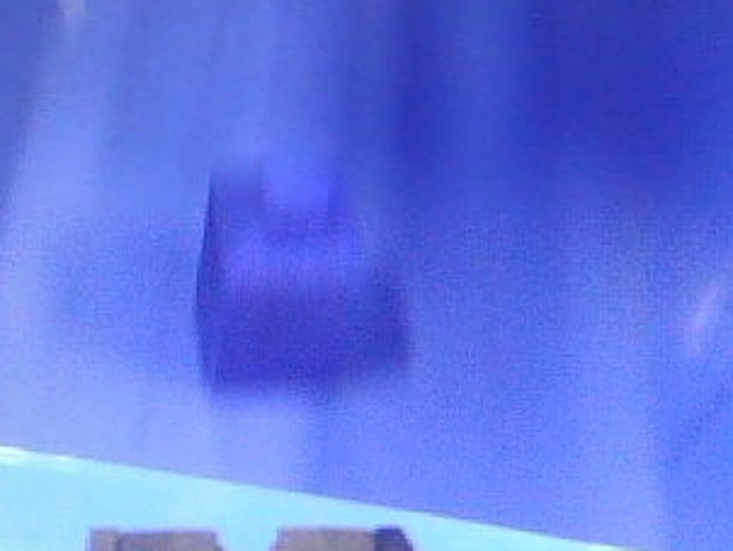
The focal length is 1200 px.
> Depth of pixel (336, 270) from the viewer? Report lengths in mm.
approx. 381mm
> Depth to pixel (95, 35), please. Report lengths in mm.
approx. 526mm
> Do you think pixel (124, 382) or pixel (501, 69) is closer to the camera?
pixel (124, 382)
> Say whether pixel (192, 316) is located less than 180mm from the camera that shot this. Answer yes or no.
no
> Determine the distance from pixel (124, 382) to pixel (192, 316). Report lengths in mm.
approx. 39mm
